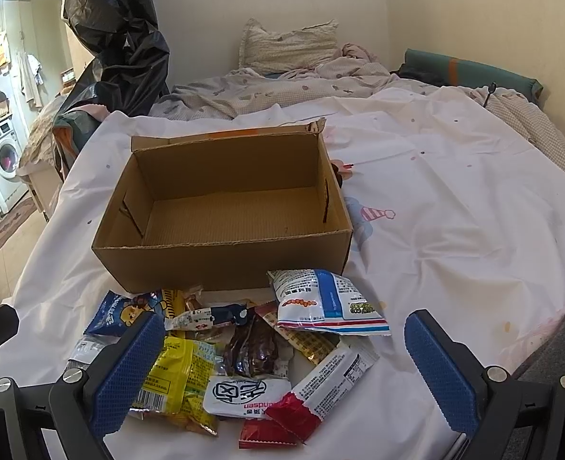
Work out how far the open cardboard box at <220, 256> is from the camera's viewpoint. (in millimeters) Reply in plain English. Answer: From the lens, the open cardboard box at <220, 256> is about 290 millimeters away.
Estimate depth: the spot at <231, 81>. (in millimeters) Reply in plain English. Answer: The spot at <231, 81> sits 1330 millimeters from the camera.
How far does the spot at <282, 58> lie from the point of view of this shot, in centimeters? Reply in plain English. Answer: The camera is separated from the spot at <282, 58> by 148.0 centimeters.
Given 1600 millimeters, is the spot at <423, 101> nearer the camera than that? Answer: Yes
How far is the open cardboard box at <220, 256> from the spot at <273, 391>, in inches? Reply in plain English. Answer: The estimated distance from the spot at <273, 391> to the open cardboard box at <220, 256> is 5.5 inches.
